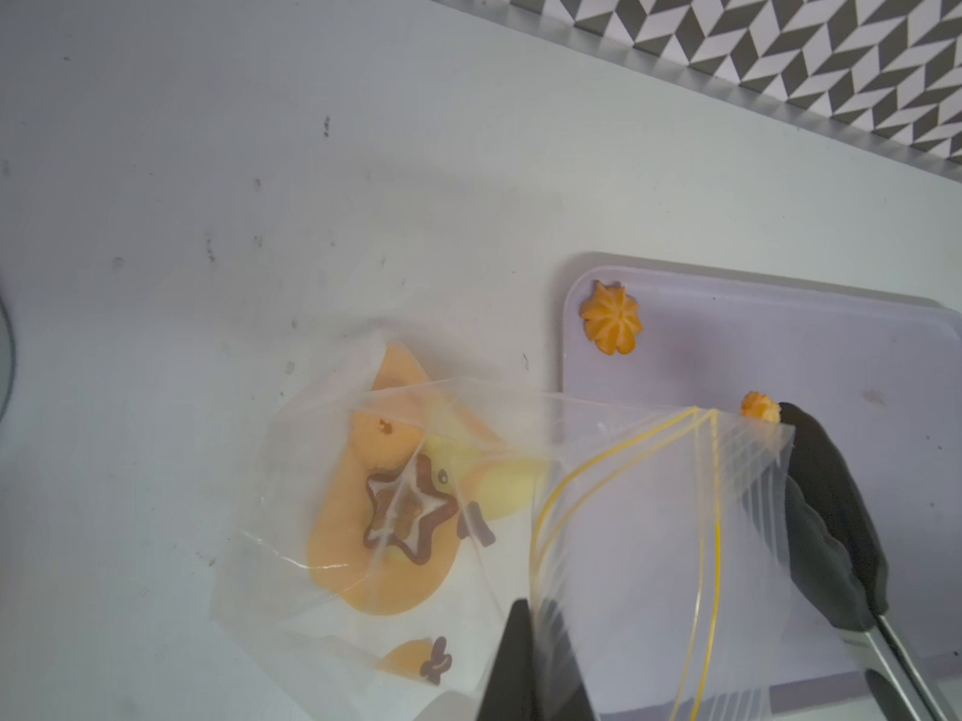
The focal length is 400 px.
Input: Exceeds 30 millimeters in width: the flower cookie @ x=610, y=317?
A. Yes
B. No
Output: A
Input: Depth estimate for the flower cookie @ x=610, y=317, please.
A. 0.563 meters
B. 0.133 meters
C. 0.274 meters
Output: C
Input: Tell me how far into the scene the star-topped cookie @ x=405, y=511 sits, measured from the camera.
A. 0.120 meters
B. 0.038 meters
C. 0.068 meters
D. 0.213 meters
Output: D
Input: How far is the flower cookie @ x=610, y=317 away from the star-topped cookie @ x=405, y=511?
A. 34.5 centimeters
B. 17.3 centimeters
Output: B
